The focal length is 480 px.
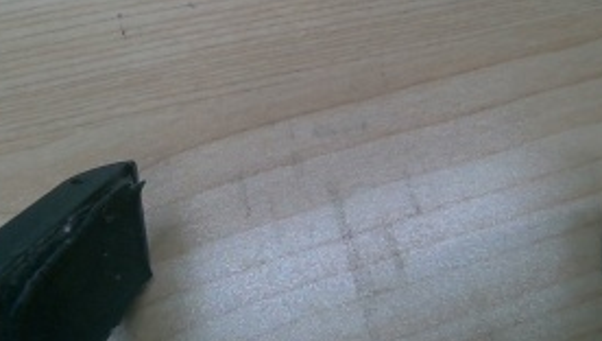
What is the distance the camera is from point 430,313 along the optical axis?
99 millimetres

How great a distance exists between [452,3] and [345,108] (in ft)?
0.153

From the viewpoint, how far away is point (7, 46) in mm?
128

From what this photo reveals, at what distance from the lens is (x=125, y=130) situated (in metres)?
0.118

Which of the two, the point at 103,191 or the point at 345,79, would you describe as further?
the point at 345,79

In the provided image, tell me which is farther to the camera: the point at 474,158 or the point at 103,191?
the point at 474,158

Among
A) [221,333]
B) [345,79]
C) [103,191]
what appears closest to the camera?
[103,191]

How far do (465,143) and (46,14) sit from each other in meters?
0.118

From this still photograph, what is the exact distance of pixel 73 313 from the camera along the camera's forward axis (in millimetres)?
68

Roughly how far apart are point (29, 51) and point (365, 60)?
89 millimetres

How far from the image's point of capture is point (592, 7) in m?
0.129

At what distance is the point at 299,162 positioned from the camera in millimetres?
112

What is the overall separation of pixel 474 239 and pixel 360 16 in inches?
2.59

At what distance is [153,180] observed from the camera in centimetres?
11.2

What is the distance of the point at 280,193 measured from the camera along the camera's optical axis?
0.110 m

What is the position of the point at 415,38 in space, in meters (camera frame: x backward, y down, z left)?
(-0.124, -0.035, -0.031)

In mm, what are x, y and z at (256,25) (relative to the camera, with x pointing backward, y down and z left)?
(-128, -39, 12)

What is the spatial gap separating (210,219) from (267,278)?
0.061 feet

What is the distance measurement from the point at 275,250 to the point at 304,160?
0.072ft

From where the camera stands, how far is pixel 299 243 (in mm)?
105

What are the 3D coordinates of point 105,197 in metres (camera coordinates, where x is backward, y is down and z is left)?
(-0.075, 0.004, 0.030)

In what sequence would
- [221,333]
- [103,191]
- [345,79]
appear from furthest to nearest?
[345,79], [221,333], [103,191]
